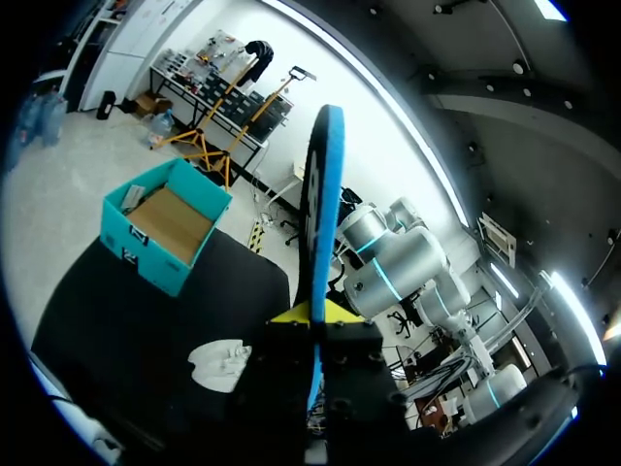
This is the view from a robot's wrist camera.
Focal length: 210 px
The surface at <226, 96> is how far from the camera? 2.13 m
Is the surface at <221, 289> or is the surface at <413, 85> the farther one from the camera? The surface at <413, 85>
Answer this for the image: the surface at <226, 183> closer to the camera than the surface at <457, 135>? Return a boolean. True
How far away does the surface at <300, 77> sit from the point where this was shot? 1.90 m
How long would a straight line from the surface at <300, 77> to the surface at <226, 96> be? 1.04 m
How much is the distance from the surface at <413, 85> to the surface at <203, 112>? 3.50 m
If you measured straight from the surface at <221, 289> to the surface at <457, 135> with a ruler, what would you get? 4.36 m
